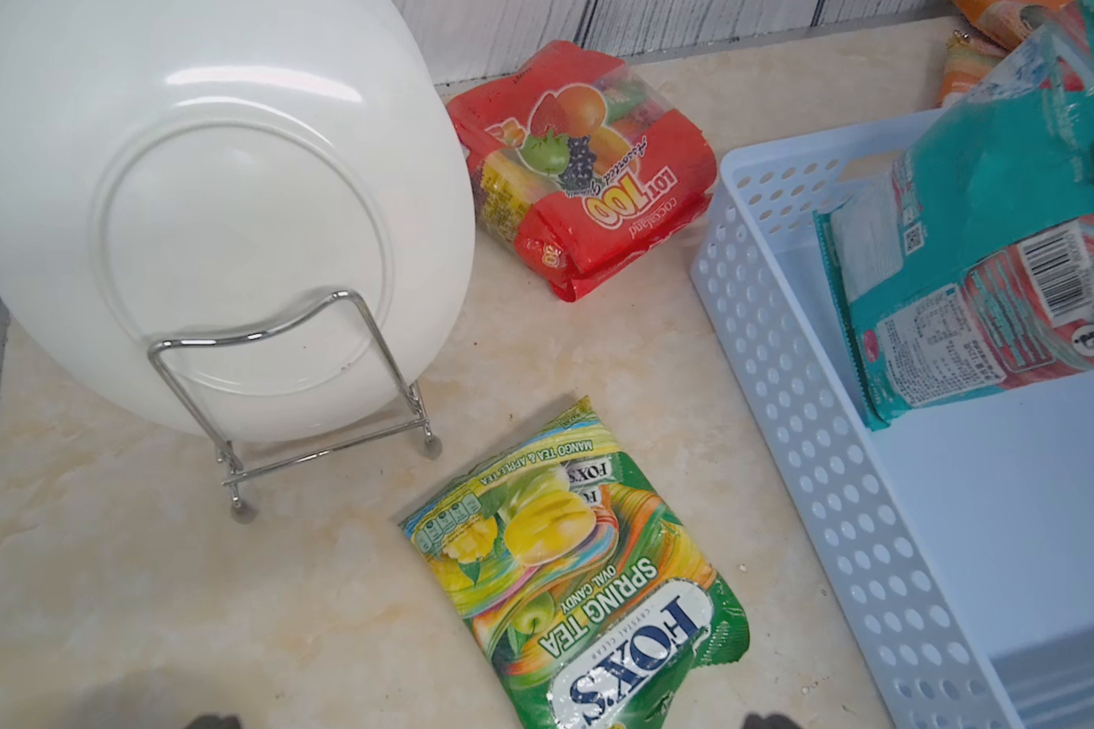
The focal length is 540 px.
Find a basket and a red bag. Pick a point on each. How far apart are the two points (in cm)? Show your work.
Basket: pixel (1019, 524), depth ≈ 31.0 cm
Red bag: pixel (592, 167), depth ≈ 34.8 cm
Offset across the image ≈ 31.7 cm
Depth offset = 34.8 - 31.0 = 3.8 cm
Distance = sqrt(offset across the image^2 + depth offset^2) = sqrt(31.7^2 + 3.8^2) = 31.9 cm
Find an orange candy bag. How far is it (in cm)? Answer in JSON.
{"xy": [1009, 0], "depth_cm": 44.5}
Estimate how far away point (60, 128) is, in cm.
17.4
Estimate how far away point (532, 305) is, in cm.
36.3
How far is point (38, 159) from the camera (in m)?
0.178
